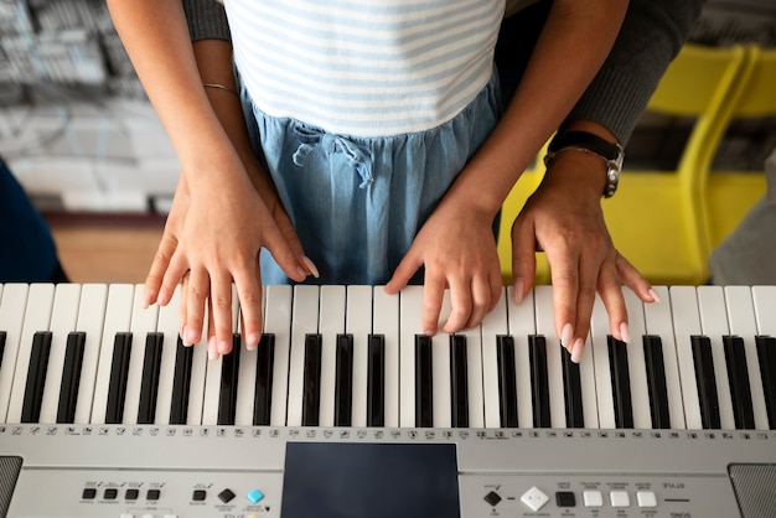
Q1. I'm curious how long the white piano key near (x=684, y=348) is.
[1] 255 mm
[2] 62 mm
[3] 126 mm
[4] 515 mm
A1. 3

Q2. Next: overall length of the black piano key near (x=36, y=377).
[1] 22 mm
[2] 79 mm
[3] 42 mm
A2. 2

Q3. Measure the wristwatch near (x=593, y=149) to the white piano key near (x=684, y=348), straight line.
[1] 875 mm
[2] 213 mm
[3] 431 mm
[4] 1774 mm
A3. 2

